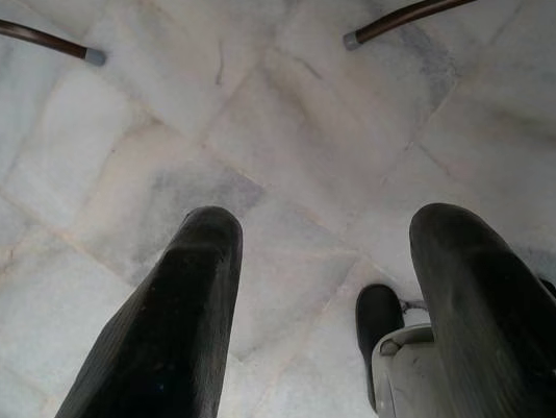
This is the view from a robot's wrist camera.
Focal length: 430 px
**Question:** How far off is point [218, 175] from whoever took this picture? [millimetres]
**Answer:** 687 mm

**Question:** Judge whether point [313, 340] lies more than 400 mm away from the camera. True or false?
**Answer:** true

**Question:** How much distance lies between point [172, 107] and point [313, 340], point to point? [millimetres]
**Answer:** 437 mm

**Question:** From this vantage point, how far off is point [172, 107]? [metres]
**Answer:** 0.704 m

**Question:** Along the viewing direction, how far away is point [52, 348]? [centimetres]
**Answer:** 70.8 cm

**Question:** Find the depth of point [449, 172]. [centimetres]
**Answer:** 64.3 cm

